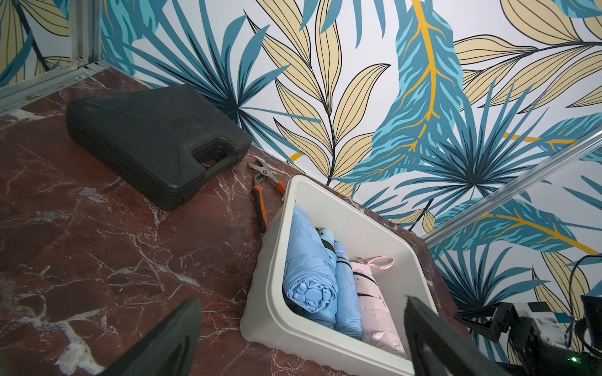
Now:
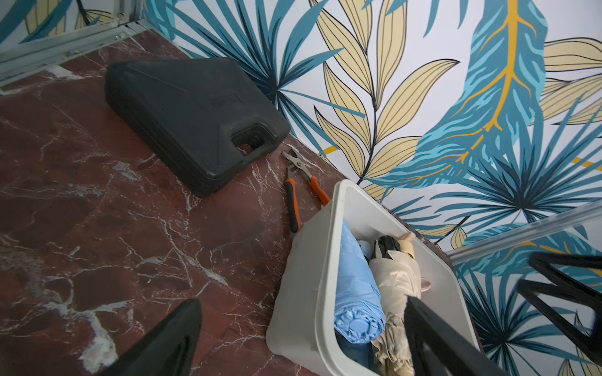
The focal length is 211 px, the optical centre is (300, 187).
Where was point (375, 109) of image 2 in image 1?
[329, 114]
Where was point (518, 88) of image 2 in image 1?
[443, 81]
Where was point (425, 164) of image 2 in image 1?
[382, 158]
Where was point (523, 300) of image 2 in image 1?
[490, 267]
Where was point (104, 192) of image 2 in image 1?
[72, 216]
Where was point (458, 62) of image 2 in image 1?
[389, 65]
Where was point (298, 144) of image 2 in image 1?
[263, 155]
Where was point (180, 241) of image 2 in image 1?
[149, 251]
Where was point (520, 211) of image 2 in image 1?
[474, 188]
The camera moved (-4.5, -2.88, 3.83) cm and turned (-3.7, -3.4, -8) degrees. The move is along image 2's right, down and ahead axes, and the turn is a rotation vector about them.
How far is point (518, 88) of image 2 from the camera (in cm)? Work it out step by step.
Match in image 1: (443, 81)
Lens distortion: small, but non-square pixels can throw off triangulation
Estimated depth ≈ 45.2 cm
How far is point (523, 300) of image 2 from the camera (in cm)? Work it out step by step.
Match in image 1: (490, 267)
Lens distortion: small, but non-square pixels can throw off triangulation
Estimated depth ≈ 64.5 cm
